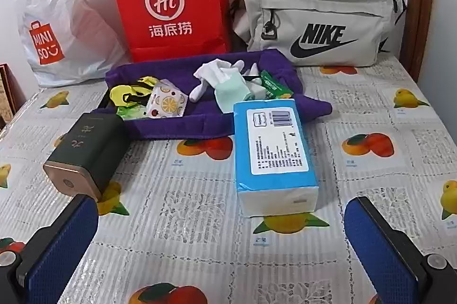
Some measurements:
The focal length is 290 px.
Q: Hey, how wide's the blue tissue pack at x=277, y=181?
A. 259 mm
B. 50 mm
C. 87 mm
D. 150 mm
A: C
